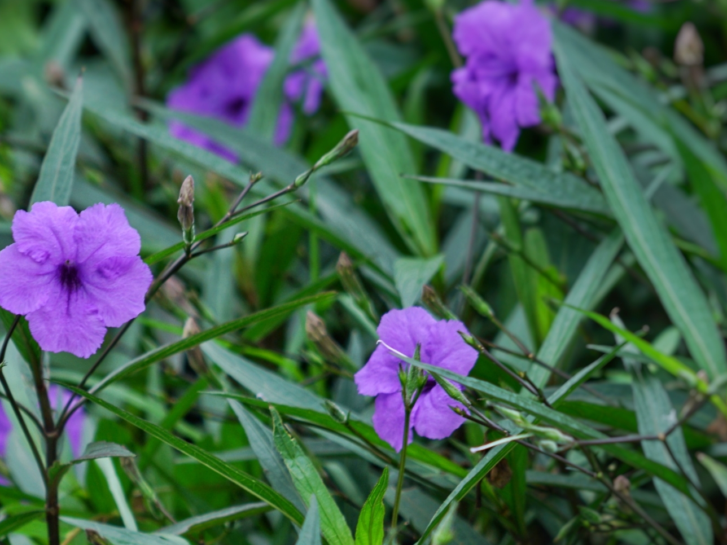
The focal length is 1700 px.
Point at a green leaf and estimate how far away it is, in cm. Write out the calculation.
Location: (642, 225)
Edge pixels: (558, 57), (719, 375)
Apparent span = sqrt((719 - 558)^2 + (375 - 57)^2) = 356 px
Actual span ≈ 11.5 cm
Distance = focal length * actual span / apparent span = 1700 * 11.5 / 356 = 54.9 cm
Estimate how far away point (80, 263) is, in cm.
45.7
